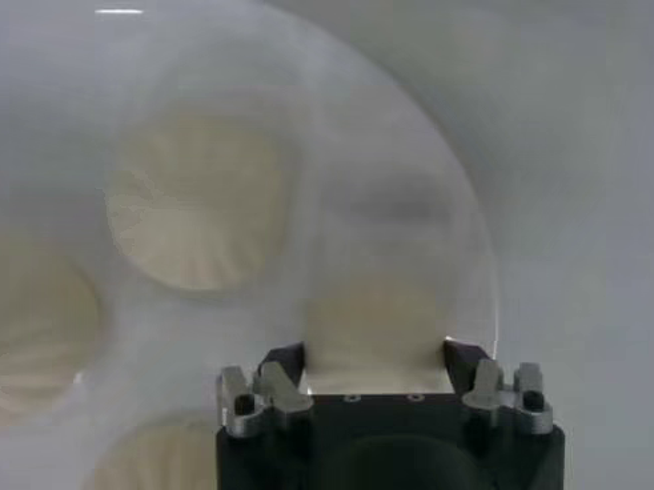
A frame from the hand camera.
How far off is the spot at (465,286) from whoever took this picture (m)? The camera is 0.225 m from the spot at (465,286).
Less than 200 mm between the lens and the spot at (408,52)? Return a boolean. False
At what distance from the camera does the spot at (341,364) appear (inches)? The camera is 9.0 in from the spot at (341,364).
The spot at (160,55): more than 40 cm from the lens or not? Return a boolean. False
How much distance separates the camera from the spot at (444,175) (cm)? 21.7 cm.
